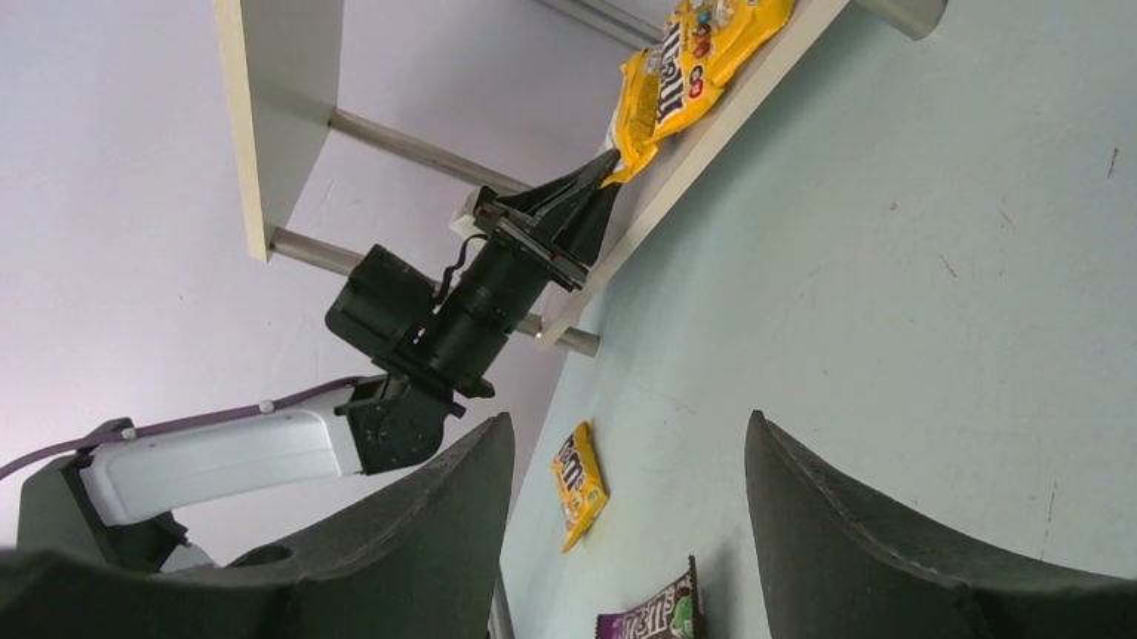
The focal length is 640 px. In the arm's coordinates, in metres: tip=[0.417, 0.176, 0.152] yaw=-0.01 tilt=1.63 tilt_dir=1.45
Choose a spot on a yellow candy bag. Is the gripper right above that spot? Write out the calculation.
Yellow candy bag: at (678, 74)
Where the gripper would land: (1038, 561)
Offset right in the picture ≈ -0.020 m
Offset up in the picture ≈ 0.319 m
Picture right, in the arm's axes = (cos(yaw), sin(yaw)) = (cos(-0.01), sin(-0.01)) = (1.000, -0.010)
Picture up, in the arm's axes = (-sin(yaw), cos(yaw)) = (0.010, 1.000)
Move = offset right × picture right + offset up × picture up = -0.020 × (1.000, -0.010) + 0.319 × (0.010, 1.000) = (-0.017, 0.319) m
New position = tip + move = (0.417, 0.176) + (-0.017, 0.319) = (0.400, 0.495) m
Distance to move = √((-0.017)² + 0.319²) = 0.319 m
Lined up (within 0.02 m)? 0.319 ≥ 0.02, so no
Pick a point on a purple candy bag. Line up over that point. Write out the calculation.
Purple candy bag: at (648, 638)
Where the gripper would land: (1038, 561)
Offset right in the picture ≈ -0.222 m
Offset up in the picture ≈ 0.054 m (measured parallel to the ground, though from here the point appears below the landing spot)
Picture right, in the arm's axes = (cos(yaw), sin(yaw)) = (cos(-0.01), sin(-0.01)) = (1.000, -0.010)
Picture up, in the arm's axes = (-sin(yaw), cos(yaw)) = (0.010, 1.000)
Move = offset right × picture right + offset up × picture up = -0.222 × (1.000, -0.010) + 0.054 × (0.010, 1.000) = (-0.221, 0.056) m
New position = tip + move = (0.417, 0.176) + (-0.221, 0.056) = (0.196, 0.232) m
Distance to move = √((-0.221)² + 0.056²) = 0.228 m
Lined up before the move (within 0.02 m)? 0.228 ≥ 0.02, so no
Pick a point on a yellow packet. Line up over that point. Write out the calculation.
Yellow packet: at (583, 489)
Where the gripper would land: (1038, 561)
Offset right in the picture ≈ -0.338 m
Offset up in the picture ≈ 0.225 m
Picture right, in the arm's axes = (cos(yaw), sin(yaw)) = (cos(-0.01), sin(-0.01)) = (1.000, -0.010)
Picture up, in the arm's axes = (-sin(yaw), cos(yaw)) = (0.010, 1.000)
Move = offset right × picture right + offset up × picture up = -0.338 × (1.000, -0.010) + 0.225 × (0.010, 1.000) = (-0.336, 0.228) m
New position = tip + move = (0.417, 0.176) + (-0.336, 0.228) = (0.081, 0.404) m
Distance to move = √((-0.336)² + 0.228²) = 0.406 m
Lined up before the move (within 0.02 m)? 0.406 ≥ 0.02, so no
